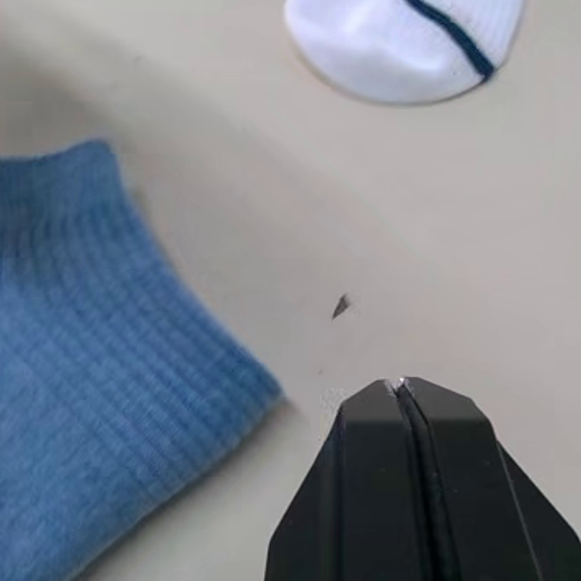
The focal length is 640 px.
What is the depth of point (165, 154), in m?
0.183
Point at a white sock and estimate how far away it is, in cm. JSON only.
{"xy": [399, 22], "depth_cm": 20.8}
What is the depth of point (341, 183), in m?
0.177
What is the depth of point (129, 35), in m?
0.215
